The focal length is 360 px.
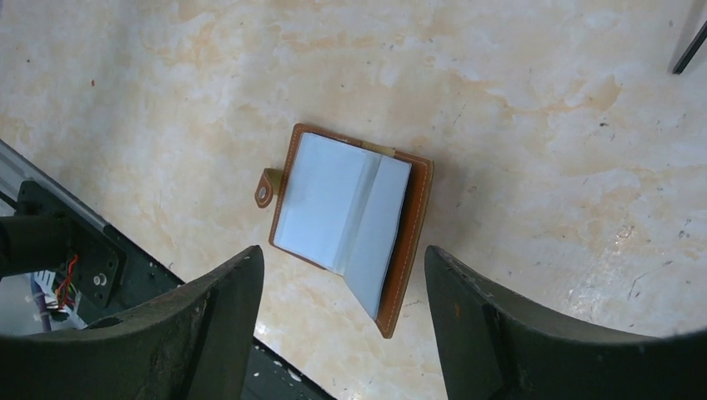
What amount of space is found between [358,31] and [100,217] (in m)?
0.348

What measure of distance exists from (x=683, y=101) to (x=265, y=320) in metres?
0.325

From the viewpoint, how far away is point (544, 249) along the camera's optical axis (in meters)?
0.225

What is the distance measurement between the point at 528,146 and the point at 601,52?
6.6 centimetres

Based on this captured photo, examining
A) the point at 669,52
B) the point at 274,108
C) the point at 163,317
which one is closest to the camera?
the point at 163,317

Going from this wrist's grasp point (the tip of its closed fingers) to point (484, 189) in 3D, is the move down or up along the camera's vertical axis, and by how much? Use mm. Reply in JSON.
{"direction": "up", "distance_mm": 29}

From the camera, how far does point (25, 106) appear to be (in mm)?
453

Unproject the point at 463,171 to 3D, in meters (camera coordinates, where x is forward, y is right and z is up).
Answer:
(0.244, 0.074, 0.021)

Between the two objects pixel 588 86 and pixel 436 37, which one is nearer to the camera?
pixel 588 86

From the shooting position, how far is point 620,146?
0.208 m

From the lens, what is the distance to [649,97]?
7.94 inches

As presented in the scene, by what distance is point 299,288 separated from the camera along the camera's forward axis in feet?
0.980

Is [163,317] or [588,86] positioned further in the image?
[588,86]

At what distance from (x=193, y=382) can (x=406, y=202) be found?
17.6 cm

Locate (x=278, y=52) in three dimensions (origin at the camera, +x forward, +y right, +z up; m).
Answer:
(0.299, -0.063, 0.125)

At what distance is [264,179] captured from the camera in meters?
0.277

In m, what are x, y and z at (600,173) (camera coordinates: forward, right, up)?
(0.212, 0.147, 0.017)

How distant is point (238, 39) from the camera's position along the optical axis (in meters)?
0.315

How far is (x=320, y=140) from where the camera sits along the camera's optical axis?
0.273 m

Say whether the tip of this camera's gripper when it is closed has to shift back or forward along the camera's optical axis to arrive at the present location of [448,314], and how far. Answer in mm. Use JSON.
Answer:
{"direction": "back", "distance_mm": 35}

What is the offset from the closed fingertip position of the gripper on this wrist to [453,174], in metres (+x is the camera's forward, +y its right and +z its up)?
(0.097, 0.072, 0.040)

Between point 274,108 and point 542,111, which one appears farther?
point 274,108

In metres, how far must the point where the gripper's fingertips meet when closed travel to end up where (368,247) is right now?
0.100

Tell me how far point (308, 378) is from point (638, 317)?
237 millimetres

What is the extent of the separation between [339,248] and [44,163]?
419mm

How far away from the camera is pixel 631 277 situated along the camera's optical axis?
208 mm

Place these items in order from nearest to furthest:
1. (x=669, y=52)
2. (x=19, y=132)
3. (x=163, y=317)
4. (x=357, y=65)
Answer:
1. (x=163, y=317)
2. (x=669, y=52)
3. (x=357, y=65)
4. (x=19, y=132)
